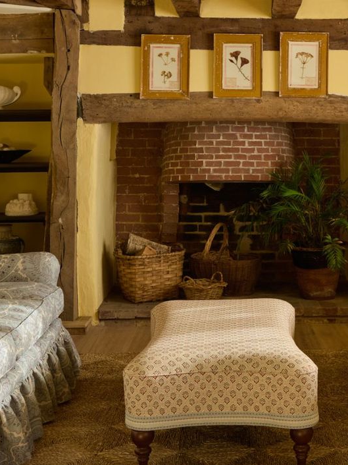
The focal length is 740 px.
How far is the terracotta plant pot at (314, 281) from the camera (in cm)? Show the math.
Edge pixels: (295, 276), (339, 276)
Actual size ≈ 30.8 cm
Size in the image = 339 - 295 = 44 px
Depth = focal length · actual size / size in the image = 740 · 30.8 / 44 = 518.0 cm
